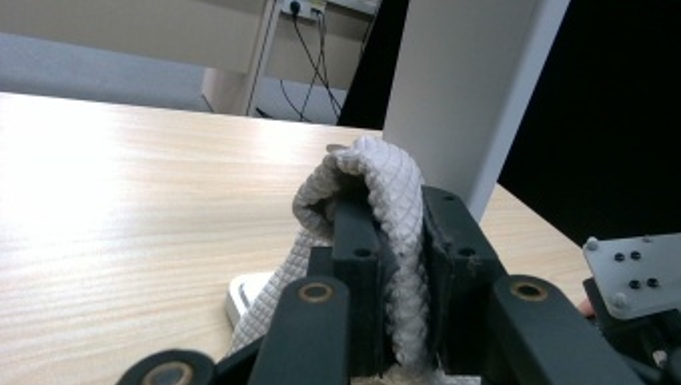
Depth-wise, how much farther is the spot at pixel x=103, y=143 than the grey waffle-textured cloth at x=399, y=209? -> 0.324 m.
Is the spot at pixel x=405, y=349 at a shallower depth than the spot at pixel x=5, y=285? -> Yes.
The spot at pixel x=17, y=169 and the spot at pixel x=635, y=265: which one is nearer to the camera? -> The spot at pixel x=635, y=265.
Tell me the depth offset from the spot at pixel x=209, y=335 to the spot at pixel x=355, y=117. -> 1.476 m.
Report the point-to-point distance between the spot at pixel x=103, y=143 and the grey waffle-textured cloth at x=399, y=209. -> 0.403 m.
